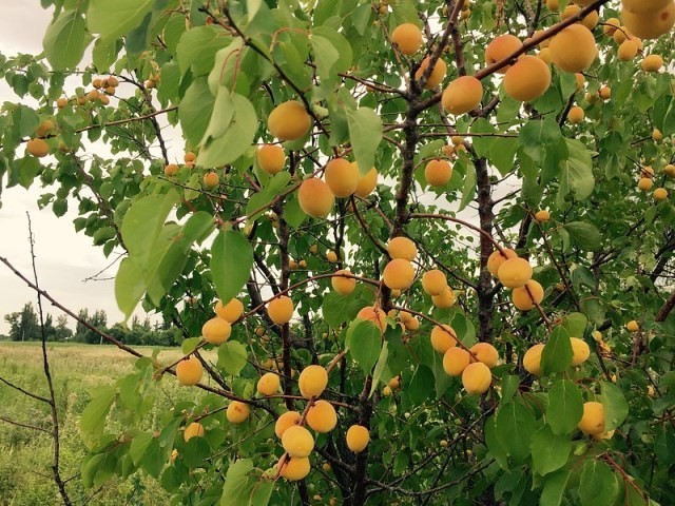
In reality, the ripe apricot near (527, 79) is 0.04 m wide.
